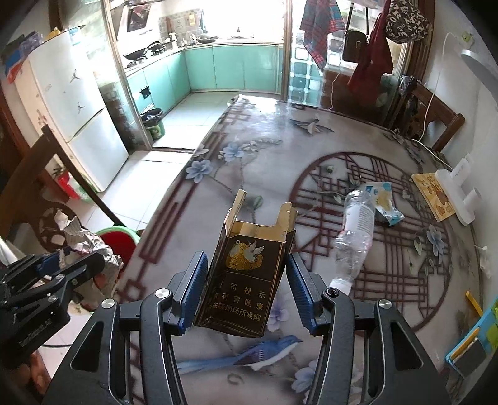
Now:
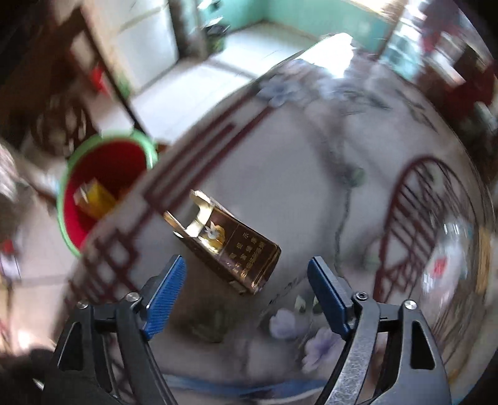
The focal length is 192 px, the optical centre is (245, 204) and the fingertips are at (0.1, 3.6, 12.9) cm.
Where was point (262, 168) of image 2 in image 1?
[198, 220]
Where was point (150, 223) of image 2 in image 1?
[147, 270]
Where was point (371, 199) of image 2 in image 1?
[271, 211]
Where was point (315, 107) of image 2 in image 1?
[222, 171]
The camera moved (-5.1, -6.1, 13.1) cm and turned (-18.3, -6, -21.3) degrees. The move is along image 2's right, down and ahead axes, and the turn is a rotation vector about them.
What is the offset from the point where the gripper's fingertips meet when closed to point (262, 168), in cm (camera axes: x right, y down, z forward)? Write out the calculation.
In image 1: (198, 220)
Lens distortion: too large to triangulate
Estimated depth ≈ 18.3 cm
Right of the camera = (x - centre x) · depth / focal length = (262 - 245) · 18.3 / 192 = 1.6 cm
Down from the camera = (y - centre y) · depth / focal length = (168 - 204) · 18.3 / 192 = -3.4 cm
From the fingertips = (right, down, depth) - fingertips = (1.6, -3.4, 18.3) - (0.1, 3.6, 12.9) = (1.5, -7.0, 5.4) cm
If I closed now, would that point be between the fingertips? no
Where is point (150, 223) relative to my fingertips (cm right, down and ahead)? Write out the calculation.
In image 1: (147, 270)
Lens distortion: too large to triangulate
Estimated depth ≈ 16.2 cm
Right of the camera ≈ -8.9 cm
Down from the camera ≈ 1.8 cm
From the fingertips = (right, down, depth) - fingertips = (-8.9, 1.8, 16.2) - (0.1, 3.6, 12.9) = (-9.0, -1.8, 3.3) cm
If I closed now, would that point be between the fingertips? no
